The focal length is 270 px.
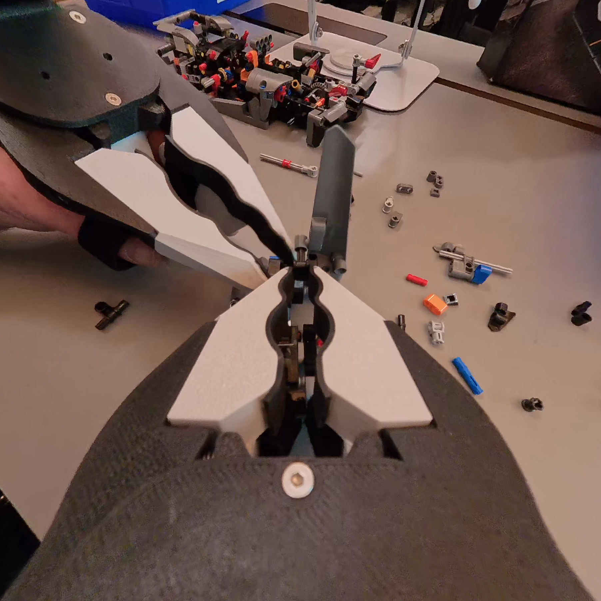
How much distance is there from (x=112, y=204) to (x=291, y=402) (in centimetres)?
12.2

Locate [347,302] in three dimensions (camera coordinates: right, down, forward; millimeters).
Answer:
(18, 1, 104)

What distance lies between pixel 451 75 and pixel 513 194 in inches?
10.24

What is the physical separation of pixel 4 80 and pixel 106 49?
0.151ft

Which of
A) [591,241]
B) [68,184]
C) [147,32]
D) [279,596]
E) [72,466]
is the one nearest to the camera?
[279,596]

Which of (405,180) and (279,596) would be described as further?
(405,180)

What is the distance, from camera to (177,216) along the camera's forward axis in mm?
122

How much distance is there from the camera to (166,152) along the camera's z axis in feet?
0.45

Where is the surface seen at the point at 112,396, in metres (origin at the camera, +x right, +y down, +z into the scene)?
(-0.112, 0.057, 0.162)

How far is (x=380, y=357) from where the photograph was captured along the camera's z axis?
81mm

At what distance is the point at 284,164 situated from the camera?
26.8 centimetres

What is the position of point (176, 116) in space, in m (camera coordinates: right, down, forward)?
(-0.063, -0.095, 0.136)

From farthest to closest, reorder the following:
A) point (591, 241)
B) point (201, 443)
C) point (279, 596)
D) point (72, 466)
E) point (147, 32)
1. point (147, 32)
2. point (591, 241)
3. point (72, 466)
4. point (201, 443)
5. point (279, 596)

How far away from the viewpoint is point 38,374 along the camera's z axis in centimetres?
16.6

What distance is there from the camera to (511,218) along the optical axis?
0.808 ft

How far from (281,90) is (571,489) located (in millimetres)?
386

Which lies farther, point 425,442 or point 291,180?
point 291,180

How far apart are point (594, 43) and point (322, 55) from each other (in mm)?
317

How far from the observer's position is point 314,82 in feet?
0.99

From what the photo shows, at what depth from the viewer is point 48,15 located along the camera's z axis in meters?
0.11

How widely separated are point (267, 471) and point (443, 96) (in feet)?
1.56

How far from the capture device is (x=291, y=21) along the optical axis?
470 millimetres
